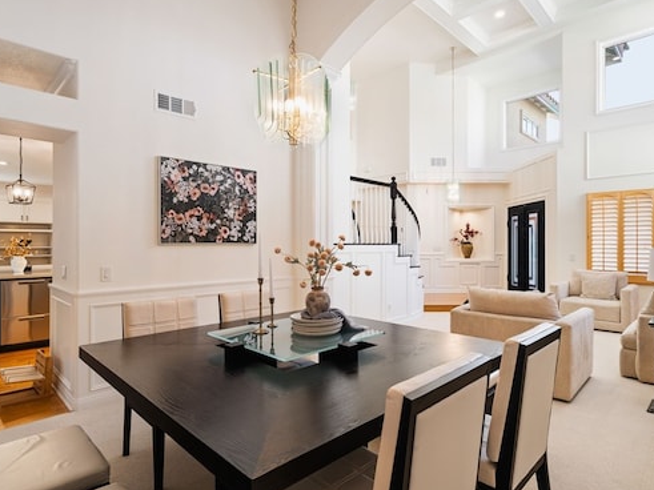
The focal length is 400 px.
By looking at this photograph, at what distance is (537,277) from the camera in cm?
807

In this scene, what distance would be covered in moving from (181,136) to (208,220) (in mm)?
812

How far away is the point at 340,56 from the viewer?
14.7 feet

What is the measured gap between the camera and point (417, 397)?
3.24 feet

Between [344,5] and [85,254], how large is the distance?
3.46 metres

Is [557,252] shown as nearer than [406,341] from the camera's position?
No

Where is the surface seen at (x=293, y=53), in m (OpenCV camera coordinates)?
(-0.24, -1.34, 2.78)

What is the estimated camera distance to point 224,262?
13.1ft

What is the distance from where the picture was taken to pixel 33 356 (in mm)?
4682

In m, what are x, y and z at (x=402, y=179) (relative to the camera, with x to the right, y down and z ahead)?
(1.70, -1.48, 8.94)

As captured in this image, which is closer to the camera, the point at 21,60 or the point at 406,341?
the point at 406,341

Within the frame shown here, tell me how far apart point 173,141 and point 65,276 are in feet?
4.89

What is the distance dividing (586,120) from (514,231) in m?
2.58

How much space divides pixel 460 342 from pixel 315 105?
1.85 meters

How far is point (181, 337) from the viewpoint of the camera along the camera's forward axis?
2.38 m

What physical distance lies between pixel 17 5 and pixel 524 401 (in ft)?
13.1

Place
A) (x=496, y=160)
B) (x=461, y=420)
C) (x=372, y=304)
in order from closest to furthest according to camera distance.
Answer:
(x=461, y=420)
(x=372, y=304)
(x=496, y=160)

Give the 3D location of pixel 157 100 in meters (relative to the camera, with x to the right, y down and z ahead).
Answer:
(-1.52, -1.29, 3.52)

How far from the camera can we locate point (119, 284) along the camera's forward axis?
10.9ft

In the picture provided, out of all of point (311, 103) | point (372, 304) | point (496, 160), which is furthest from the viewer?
point (496, 160)

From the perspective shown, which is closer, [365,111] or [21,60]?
[21,60]

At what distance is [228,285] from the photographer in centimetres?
403

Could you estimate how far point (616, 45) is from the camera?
6910mm
